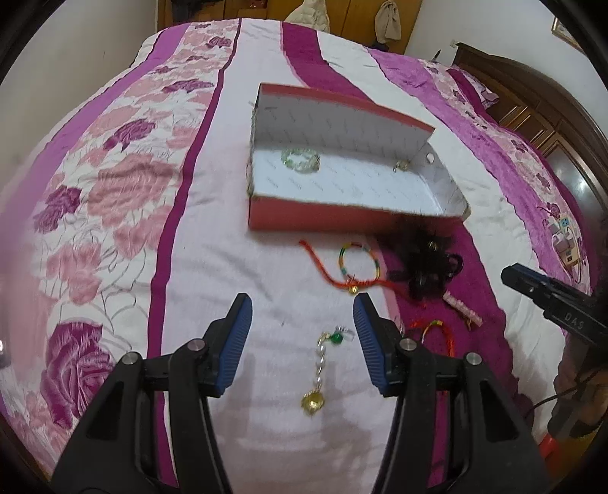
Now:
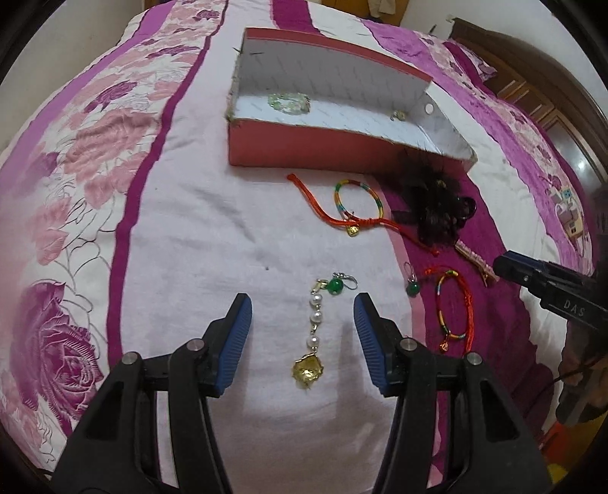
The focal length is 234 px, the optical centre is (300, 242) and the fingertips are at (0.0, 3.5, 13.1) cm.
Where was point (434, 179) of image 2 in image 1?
[427, 241]
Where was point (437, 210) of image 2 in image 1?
[427, 271]
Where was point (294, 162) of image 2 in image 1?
[305, 228]
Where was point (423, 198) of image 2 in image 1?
[416, 261]
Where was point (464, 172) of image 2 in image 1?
[458, 224]
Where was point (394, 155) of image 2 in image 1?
[393, 223]
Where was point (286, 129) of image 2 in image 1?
[299, 206]
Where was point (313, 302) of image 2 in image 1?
[318, 351]
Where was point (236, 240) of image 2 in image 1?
[257, 299]
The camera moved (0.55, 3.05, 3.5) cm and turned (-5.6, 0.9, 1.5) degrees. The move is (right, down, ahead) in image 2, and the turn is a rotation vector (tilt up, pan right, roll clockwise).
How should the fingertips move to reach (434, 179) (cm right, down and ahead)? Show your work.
Same point in image 1: (427, 241)
Lens distortion: too large to triangulate
Depth by eye: about 17.4 cm
Right of the camera: about 11.7 cm
Down from the camera: about -5.5 cm
From the fingertips = (right, down, depth) - fingertips = (11.7, -5.5, 17.4) - (0.0, 3.5, 13.1) = (11.7, -9.0, 4.3) cm
Between the fingers? no
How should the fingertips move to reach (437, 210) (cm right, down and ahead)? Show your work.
Same point in image 1: (427, 271)
Lens distortion: too large to triangulate
Depth by eye: about 16.4 cm
Right of the camera: about 11.1 cm
Down from the camera: about -2.6 cm
From the fingertips = (right, down, depth) - fingertips = (11.1, -2.6, 16.4) - (0.0, 3.5, 13.1) = (11.1, -6.1, 3.3) cm
Between the fingers? no
